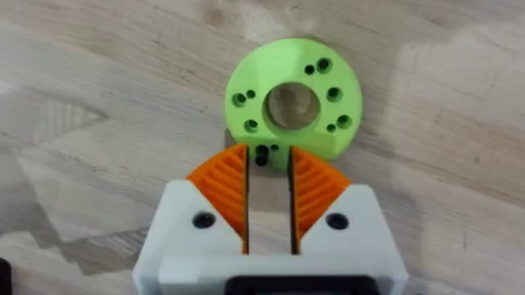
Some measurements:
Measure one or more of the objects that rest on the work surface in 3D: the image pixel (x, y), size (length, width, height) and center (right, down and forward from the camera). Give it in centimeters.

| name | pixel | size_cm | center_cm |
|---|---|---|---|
| green plastic ring | [312, 64] | [8.7, 8.1, 2.1] | [2.0, -3.0, 20.2] |

